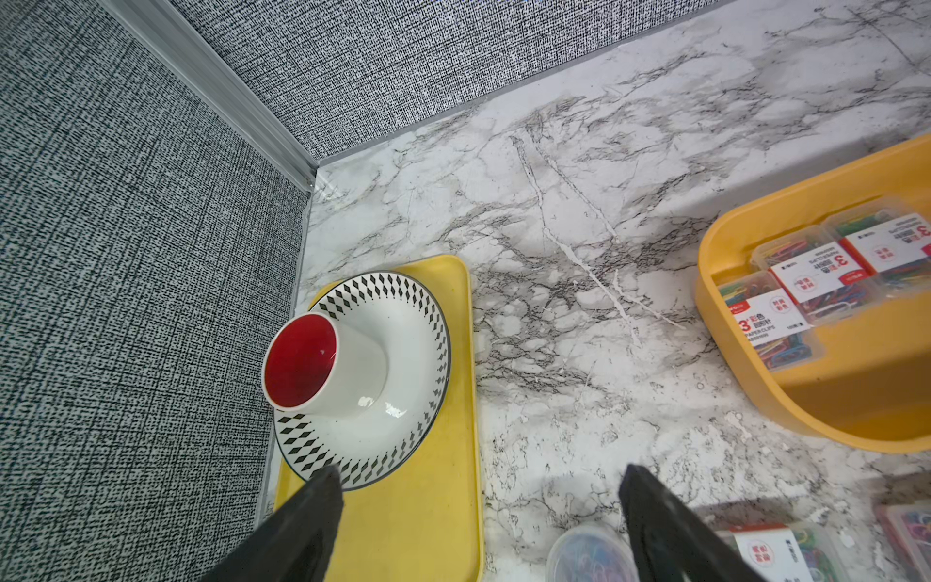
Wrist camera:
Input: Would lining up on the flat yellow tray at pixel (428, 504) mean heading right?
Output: no
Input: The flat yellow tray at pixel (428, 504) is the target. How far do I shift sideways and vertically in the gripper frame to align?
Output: left 0.04m, down 0.19m
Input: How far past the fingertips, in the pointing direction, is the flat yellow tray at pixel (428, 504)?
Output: around 0.12m
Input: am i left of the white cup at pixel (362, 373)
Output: no
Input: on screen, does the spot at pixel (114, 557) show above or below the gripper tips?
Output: below
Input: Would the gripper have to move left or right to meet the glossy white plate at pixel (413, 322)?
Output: left
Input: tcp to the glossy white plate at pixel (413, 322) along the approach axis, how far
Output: around 0.23m
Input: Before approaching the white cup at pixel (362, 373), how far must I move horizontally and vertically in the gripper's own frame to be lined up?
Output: left 0.10m, down 0.11m
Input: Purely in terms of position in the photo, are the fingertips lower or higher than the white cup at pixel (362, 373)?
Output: lower
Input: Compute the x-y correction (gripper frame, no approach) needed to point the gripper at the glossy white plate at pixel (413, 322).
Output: left 0.07m, down 0.09m
